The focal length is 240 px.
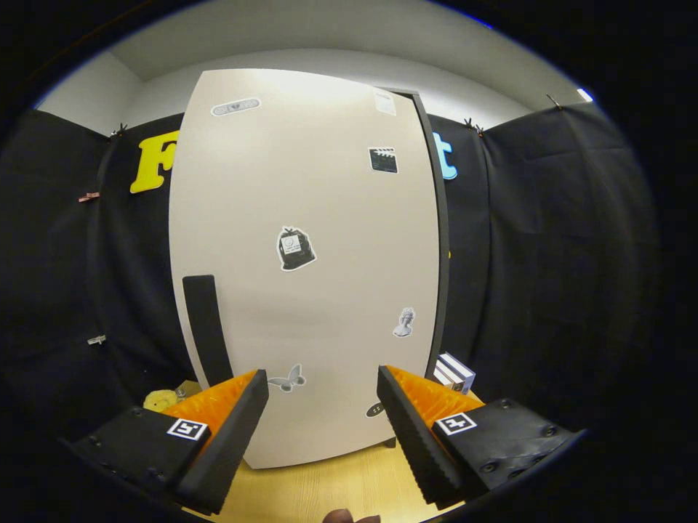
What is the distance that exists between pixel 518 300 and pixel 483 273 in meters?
0.25

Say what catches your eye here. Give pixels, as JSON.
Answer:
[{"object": "wooden floor", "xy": [315, 487]}, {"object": "dark vertical handle", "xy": [208, 327]}, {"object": "tall beige shoe cabinet", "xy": [300, 218]}]

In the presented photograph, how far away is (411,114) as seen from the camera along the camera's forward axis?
32.1cm

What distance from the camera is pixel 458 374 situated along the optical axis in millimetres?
521

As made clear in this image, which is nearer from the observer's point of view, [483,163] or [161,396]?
[161,396]

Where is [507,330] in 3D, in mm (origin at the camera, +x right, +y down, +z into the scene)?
(779, 360, 919)

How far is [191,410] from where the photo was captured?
0.235 ft

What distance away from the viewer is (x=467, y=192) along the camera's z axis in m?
1.03

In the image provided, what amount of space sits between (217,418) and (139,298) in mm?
973

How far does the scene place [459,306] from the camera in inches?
41.45

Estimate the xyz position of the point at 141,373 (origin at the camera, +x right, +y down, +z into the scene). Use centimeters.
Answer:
(-88.2, 55.9, 61.7)

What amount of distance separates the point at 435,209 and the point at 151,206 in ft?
3.19

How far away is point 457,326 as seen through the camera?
106.2cm

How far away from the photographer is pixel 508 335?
910 millimetres

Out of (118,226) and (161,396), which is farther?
(118,226)

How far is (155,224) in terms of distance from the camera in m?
0.69

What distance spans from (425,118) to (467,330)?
111.2cm

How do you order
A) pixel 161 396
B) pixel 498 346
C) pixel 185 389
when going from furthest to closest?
pixel 498 346, pixel 185 389, pixel 161 396
